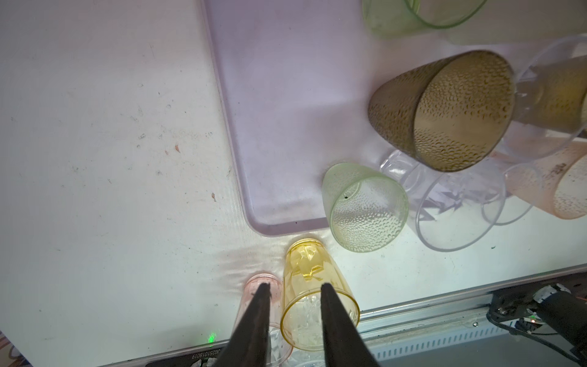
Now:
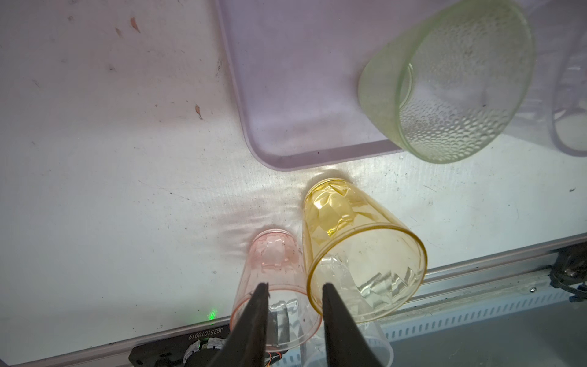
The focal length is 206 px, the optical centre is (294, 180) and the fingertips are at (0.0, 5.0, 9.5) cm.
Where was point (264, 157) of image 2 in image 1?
[257, 226]
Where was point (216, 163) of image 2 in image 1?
[223, 228]
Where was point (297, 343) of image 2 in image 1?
[276, 363]
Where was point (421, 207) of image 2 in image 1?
[375, 259]
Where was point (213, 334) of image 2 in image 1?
[212, 354]
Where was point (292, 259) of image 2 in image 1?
[275, 298]
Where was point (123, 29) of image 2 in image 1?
[169, 151]
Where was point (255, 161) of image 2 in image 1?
[250, 228]
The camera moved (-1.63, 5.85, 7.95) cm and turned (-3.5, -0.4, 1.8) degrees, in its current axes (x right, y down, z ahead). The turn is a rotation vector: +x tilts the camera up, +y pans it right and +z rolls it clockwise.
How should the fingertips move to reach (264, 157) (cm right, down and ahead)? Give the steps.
In image 1: (257, 226)
Lens distortion: small, but non-square pixels can throw off triangulation
Estimated depth ≈ 18.1 cm
Right of the camera = (x - centre x) · depth / focal length = (264 - 294) · 18.1 / 206 = -2.6 cm
Down from the camera = (y - centre y) · depth / focal length = (157 - 180) · 18.1 / 206 = -2.0 cm
Offset = (right, down, depth) - fingertips = (-2.6, -2.0, 18.1) - (0.0, 5.0, 9.5) = (-2.6, -7.0, 8.6) cm
Is that point where the fingertips would close? no
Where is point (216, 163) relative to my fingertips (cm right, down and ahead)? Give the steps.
In image 1: (223, 228)
Lens distortion: small, but non-square pixels can throw off triangulation
Estimated depth ≈ 18.5 cm
Right of the camera = (x - centre x) · depth / focal length = (216 - 294) · 18.5 / 206 = -7.0 cm
Down from the camera = (y - centre y) · depth / focal length = (163 - 180) · 18.5 / 206 = -1.5 cm
Offset = (right, down, depth) - fingertips = (-7.0, -1.5, 18.5) - (0.0, 5.0, 9.5) = (-7.0, -6.5, 9.0) cm
Is that point where the fingertips would close? no
